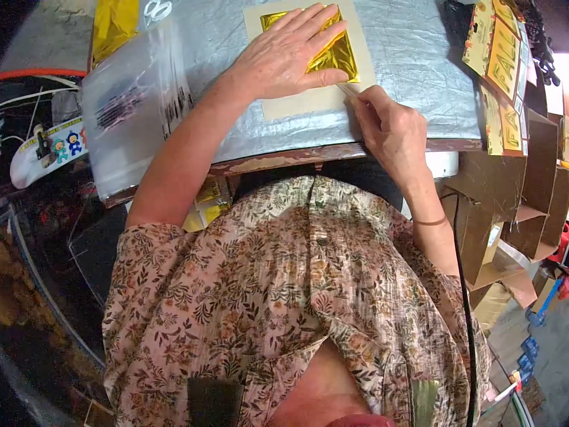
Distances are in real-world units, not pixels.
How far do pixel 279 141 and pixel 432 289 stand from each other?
298 millimetres

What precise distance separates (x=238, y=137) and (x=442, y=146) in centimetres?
30.7

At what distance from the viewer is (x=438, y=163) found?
829 mm

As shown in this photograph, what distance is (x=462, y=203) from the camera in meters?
0.80

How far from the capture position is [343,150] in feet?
0.92

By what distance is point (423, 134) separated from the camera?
8.54 inches

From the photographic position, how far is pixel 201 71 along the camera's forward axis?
0.832 ft

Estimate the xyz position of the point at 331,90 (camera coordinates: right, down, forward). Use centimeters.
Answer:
(6.3, -16.9, 26.3)

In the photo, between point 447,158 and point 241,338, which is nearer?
point 241,338

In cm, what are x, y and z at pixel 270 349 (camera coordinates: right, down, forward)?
(-1.3, 11.2, 15.5)

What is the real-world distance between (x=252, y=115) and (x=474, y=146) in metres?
0.36

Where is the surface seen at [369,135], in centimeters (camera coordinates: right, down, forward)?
(10.3, -9.6, 24.4)

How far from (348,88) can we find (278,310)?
11.07 inches

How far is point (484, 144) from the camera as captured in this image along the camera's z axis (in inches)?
9.92

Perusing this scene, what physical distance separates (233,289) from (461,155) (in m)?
1.10

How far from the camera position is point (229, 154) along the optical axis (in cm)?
29.4

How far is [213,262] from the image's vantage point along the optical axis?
226 millimetres

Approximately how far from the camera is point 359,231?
0.29m

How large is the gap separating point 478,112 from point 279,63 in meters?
0.35
